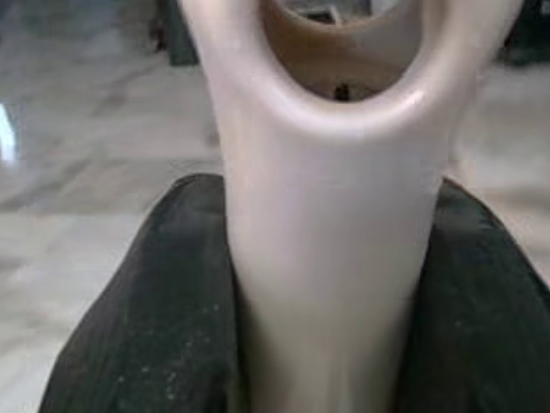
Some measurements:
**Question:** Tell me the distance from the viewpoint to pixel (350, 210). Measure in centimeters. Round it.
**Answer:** about 6 cm

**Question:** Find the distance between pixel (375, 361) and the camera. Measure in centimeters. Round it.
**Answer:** about 8 cm

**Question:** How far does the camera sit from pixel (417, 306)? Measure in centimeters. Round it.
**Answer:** about 8 cm

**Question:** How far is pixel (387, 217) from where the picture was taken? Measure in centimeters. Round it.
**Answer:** about 6 cm

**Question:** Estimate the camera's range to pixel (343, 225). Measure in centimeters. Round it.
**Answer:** about 6 cm

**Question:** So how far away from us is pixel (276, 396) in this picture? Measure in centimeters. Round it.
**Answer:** about 8 cm

